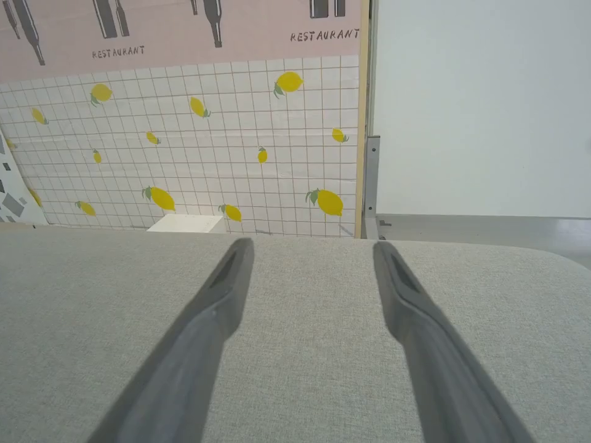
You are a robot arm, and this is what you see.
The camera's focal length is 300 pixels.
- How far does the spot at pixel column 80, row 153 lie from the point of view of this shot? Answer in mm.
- approximately 1063 millimetres
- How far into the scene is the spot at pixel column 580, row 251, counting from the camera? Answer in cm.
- approximately 99.0 centimetres
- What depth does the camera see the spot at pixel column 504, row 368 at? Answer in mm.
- approximately 248 millimetres
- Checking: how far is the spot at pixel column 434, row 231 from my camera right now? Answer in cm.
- approximately 113.2 centimetres
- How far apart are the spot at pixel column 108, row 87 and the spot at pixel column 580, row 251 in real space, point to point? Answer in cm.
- approximately 163.5 centimetres
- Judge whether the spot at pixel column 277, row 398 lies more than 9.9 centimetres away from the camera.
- yes
